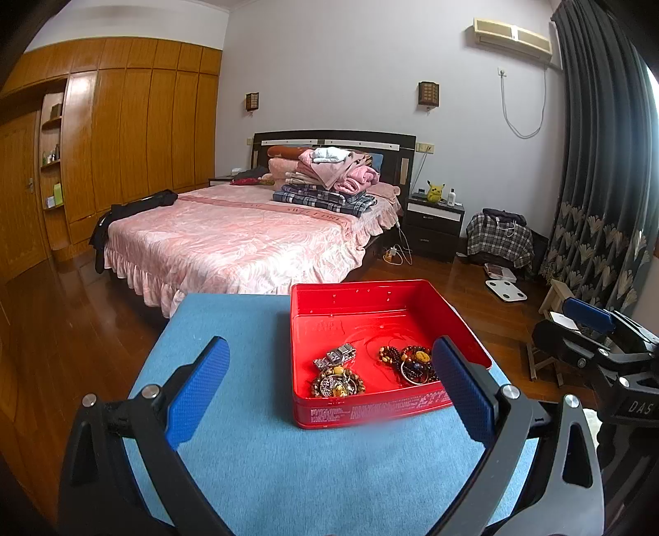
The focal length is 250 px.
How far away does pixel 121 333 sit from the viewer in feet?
3.357

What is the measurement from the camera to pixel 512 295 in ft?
4.999

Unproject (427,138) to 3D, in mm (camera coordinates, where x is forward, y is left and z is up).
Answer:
(2018, -894, 1239)

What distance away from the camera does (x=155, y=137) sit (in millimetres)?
2235

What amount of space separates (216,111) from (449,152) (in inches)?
125.65

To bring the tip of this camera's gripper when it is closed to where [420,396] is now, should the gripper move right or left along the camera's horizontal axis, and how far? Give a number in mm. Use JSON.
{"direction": "right", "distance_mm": 99}

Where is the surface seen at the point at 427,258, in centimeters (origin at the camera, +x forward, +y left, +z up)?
(207.1, -82.1, 10.6)

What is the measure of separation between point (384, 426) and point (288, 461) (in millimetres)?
118

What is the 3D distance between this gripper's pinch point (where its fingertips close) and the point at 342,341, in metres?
0.275

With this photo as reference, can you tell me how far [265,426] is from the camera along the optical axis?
248 millimetres

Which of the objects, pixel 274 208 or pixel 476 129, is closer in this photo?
pixel 274 208

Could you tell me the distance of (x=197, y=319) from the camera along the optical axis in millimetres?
409

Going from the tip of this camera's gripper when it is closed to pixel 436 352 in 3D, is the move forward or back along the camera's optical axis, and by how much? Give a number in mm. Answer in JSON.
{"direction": "back", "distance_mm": 27}

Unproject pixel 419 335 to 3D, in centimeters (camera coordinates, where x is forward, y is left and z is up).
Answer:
(41.1, -15.3, -11.1)

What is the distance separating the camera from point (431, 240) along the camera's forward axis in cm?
197.7

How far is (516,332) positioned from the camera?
1.173m

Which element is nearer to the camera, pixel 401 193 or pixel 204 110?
pixel 401 193

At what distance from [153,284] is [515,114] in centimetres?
290.3

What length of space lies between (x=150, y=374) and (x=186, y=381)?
12.56 inches

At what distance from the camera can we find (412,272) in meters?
1.807

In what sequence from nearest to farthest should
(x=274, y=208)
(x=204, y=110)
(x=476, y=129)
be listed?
(x=274, y=208), (x=476, y=129), (x=204, y=110)

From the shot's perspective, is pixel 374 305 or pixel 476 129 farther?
pixel 476 129

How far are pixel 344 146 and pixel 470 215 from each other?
1.416m

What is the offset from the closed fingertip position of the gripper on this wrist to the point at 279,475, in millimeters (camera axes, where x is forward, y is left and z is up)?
(62, 53, -174)

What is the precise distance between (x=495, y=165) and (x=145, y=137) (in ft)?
12.428

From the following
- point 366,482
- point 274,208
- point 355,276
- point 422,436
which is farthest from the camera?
point 355,276

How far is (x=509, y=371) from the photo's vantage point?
92.4 centimetres
